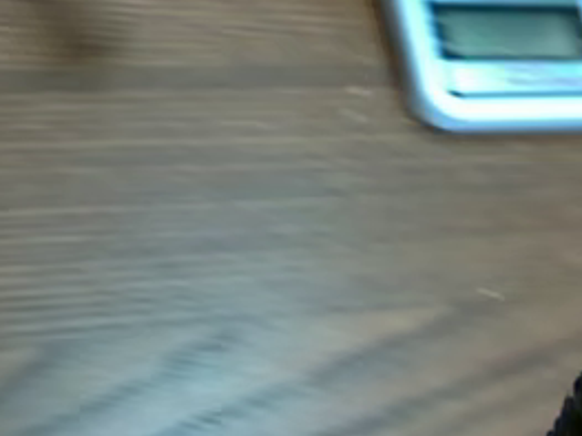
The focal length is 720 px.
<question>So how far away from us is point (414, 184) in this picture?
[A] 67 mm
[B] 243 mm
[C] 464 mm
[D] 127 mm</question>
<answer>B</answer>
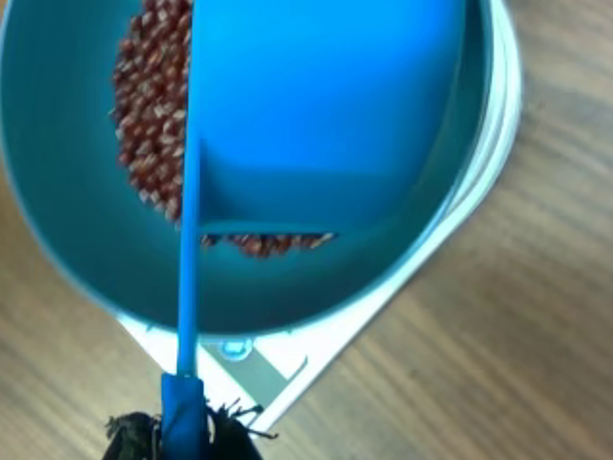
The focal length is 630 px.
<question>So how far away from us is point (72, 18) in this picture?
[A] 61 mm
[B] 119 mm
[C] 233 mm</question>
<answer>C</answer>
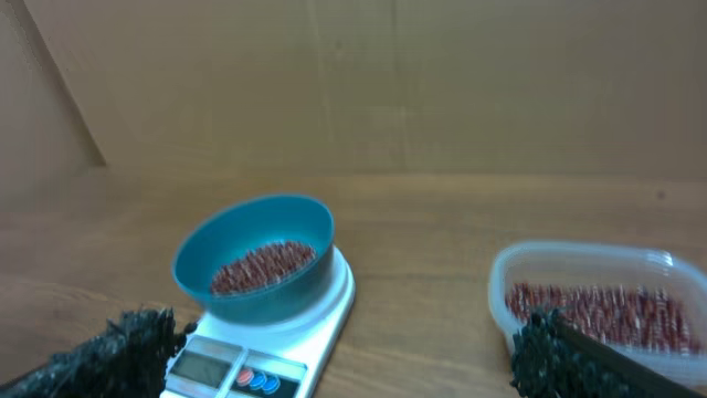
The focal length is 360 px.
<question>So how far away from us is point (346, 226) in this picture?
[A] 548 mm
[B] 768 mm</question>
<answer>A</answer>
